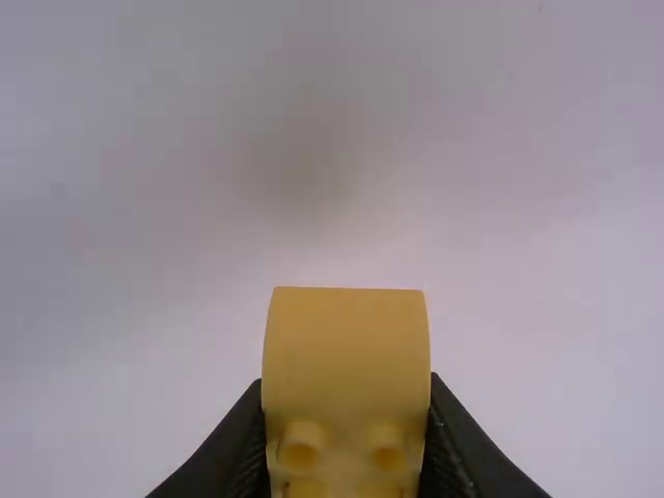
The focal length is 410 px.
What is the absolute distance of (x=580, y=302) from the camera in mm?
186

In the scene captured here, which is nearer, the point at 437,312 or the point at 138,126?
the point at 138,126

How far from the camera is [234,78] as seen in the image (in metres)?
0.131

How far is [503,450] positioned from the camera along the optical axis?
0.232m

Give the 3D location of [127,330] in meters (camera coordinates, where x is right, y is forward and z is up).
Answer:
(-0.091, 0.172, -0.033)

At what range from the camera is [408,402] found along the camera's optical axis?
0.245 ft

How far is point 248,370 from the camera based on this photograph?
0.188m

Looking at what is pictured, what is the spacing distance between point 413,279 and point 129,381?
0.137 metres

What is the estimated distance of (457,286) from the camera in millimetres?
176

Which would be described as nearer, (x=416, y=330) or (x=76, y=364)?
(x=416, y=330)

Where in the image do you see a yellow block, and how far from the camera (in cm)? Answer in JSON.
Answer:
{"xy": [344, 354], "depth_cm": 7.6}

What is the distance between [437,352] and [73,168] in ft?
0.548

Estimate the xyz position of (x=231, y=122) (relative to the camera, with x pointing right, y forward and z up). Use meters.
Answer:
(-0.037, 0.137, 0.044)

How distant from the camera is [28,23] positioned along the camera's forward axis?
120mm

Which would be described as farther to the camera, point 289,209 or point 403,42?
point 289,209

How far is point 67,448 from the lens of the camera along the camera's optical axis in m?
0.201

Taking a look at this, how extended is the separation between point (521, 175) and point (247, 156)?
0.103m

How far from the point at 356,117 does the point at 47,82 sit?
9.9cm
